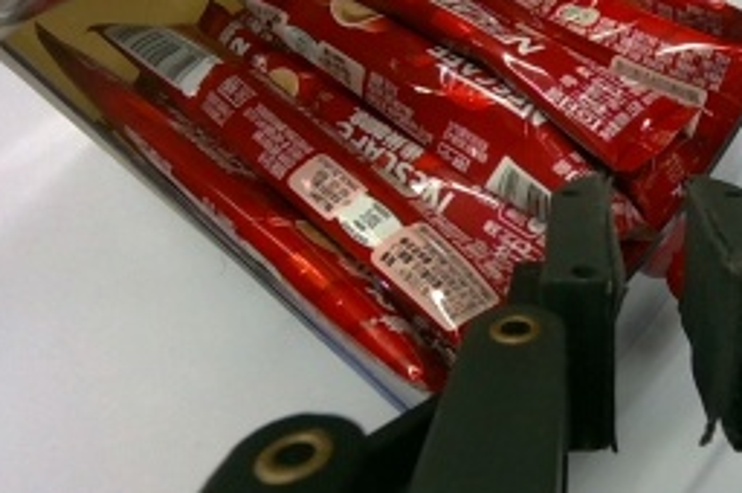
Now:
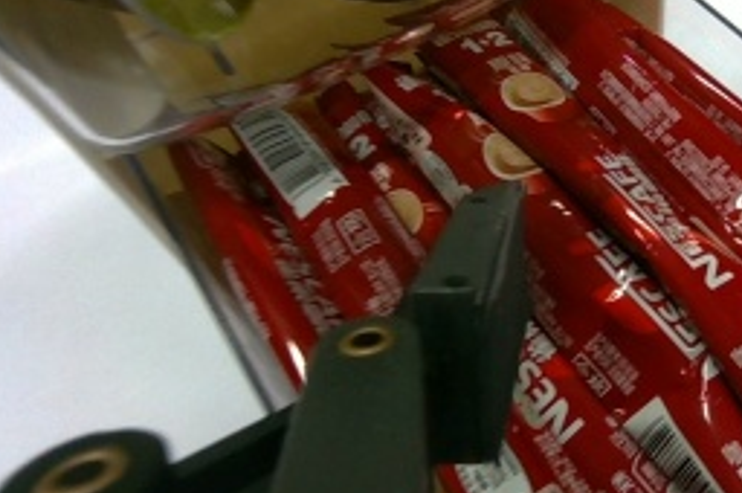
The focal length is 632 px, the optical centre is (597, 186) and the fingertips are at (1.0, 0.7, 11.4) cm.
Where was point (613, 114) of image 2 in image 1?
out of view
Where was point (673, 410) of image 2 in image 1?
[518, 160]
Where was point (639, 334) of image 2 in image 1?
[479, 111]
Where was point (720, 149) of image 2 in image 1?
out of view
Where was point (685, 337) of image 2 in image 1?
[517, 103]
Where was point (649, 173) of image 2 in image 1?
out of view
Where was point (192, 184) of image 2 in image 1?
[80, 80]
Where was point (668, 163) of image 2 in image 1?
out of view
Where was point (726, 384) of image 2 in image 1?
[552, 125]
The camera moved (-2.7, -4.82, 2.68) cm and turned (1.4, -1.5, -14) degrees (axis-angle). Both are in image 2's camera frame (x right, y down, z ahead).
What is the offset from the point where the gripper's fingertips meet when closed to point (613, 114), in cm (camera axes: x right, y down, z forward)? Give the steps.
In image 1: out of view, so can't triangulate
Depth ≈ 15.0 cm
Right of the camera = (x − centre x) × depth ÷ focal length = (613 − 597) × 15.0 ÷ 632 = 0.4 cm
Down from the camera = (y − centre y) × depth ÷ focal length = (114 − 186) × 15.0 ÷ 632 = -1.7 cm
From the fingertips = (right, down, depth) − fingertips = (0.4, -1.7, 15.0) − (1.0, 0.7, 11.4) = (-0.6, -2.4, 3.6) cm
Would the fingertips close on that exact spot? no
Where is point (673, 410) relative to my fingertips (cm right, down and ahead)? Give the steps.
In image 1: (518, 160)
Lens distortion: small
Corrected for the turn = (518, 160) rotated by (-1.4, 1.5, 14) degrees = (541, 159)
Shift in y = 159 − 410 = -251 px
Pixels from centre = 159 − 186 = -27 px
Depth = (focal length × move down − pixels from centre × move ahead) ÷ shift = (632 × (-4.82) − (-27) × 2.68) ÷ (-251) = (-3046.24 − (-72.36)) ÷ (-251) = -2973.88 ÷ (-251) = 11.8 cm
Right of the camera = (x − centre x) × depth ÷ focal length = (673 − 597) × 11.8 ÷ 632 = 1.4 cm
Down from the camera = (y − centre y) × depth ÷ focal length = (410 − 186) × 11.8 ÷ 632 = 4.2 cm
From the fingertips = (right, down, depth) − fingertips = (1.4, 4.2, 11.8) − (1.0, 0.7, 11.4) = (0.4, 3.5, 0.4) cm
Would the fingertips close on that exact spot? no
